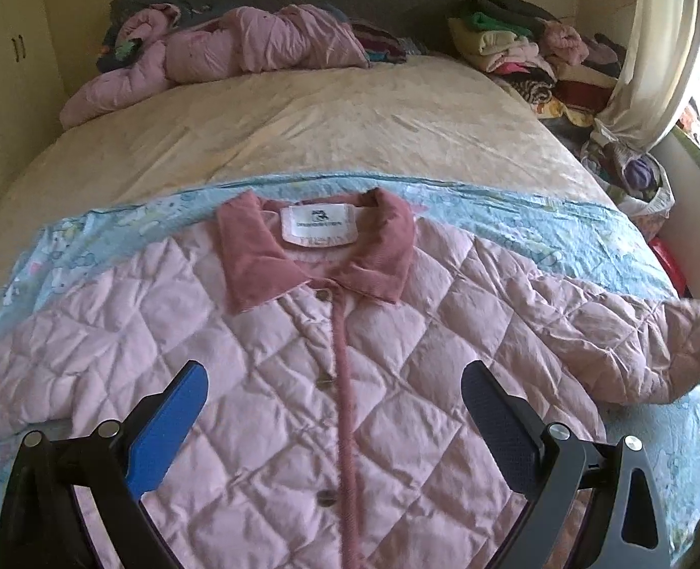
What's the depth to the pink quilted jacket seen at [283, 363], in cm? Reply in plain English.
The scene depth at the pink quilted jacket seen at [283, 363] is 25.7 centimeters.
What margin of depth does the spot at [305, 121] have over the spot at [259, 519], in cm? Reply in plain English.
The spot at [305, 121] sits deeper in the scene than the spot at [259, 519], by 46.0 centimeters.
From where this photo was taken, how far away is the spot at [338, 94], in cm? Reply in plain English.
From the lens, the spot at [338, 94] is about 76.4 centimeters away.
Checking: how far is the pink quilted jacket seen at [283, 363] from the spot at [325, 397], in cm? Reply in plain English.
The actual distance between the pink quilted jacket seen at [283, 363] and the spot at [325, 397] is close to 4.8 centimeters.
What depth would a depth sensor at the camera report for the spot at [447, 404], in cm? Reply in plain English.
The spot at [447, 404] appears at a camera distance of 23.8 centimeters.
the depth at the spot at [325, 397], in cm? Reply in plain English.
The camera is separated from the spot at [325, 397] by 23.7 centimeters.
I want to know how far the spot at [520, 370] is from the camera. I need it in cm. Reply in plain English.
The z-distance from the camera to the spot at [520, 370] is 25.2 centimeters.
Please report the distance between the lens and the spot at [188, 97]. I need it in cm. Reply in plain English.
By my estimate, the spot at [188, 97] is 82.3 centimeters from the camera.
